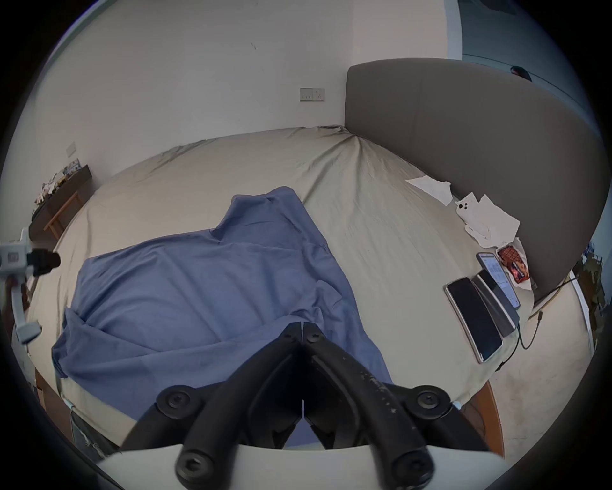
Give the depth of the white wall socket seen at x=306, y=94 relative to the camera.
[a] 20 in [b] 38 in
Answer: [b]
